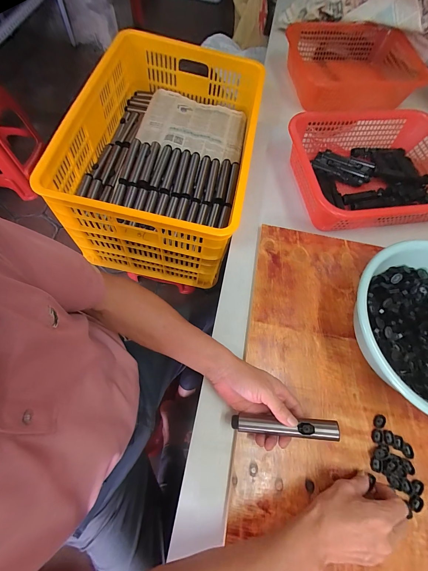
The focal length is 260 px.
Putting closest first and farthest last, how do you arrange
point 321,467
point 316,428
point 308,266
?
point 316,428 < point 321,467 < point 308,266

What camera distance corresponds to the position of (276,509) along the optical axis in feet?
1.240

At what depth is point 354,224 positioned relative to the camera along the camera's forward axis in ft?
1.847

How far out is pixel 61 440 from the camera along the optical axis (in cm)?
27.1

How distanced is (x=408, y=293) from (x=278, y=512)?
43.7cm

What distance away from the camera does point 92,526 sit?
480mm

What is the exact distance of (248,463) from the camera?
0.398 meters

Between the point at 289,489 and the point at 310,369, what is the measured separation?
0.182 m

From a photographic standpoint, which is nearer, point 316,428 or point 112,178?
point 316,428

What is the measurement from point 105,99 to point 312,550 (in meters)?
1.006

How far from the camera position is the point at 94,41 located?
5.685 ft

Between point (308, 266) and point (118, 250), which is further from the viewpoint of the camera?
point (118, 250)

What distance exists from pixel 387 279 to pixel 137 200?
61.5 centimetres

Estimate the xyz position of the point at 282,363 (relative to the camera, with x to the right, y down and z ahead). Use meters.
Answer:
(0.122, 0.139, 0.462)

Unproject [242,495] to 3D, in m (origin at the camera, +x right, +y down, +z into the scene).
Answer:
(0.042, 0.309, 0.382)

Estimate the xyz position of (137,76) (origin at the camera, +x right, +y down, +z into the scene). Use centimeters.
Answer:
(-24.7, -67.2, 83.3)

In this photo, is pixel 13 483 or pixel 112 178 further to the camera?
pixel 112 178

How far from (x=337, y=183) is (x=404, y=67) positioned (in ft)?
2.071

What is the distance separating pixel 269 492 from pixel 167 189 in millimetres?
655

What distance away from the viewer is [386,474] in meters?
0.400

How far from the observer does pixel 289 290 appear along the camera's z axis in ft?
1.688

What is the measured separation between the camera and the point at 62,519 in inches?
11.25

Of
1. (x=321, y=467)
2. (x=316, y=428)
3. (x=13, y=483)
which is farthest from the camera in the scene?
(x=321, y=467)
